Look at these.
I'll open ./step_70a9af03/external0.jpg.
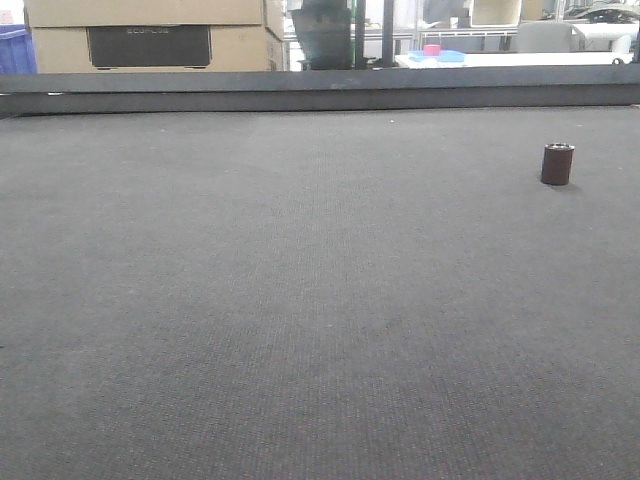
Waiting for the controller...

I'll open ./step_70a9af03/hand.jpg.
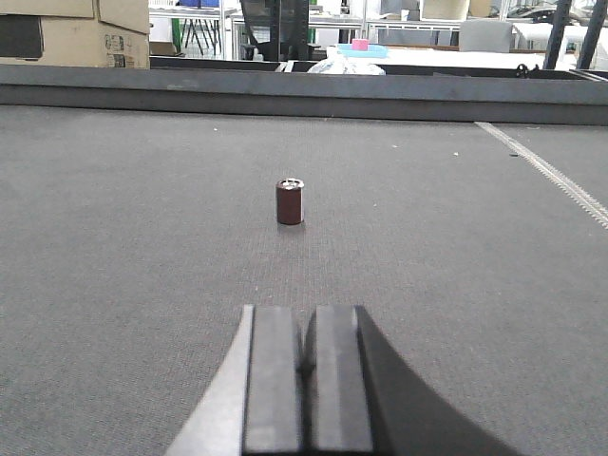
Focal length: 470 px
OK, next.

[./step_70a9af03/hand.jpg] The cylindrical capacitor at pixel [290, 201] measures 0.027 m across.
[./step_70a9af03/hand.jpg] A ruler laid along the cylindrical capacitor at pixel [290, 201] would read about 0.052 m.
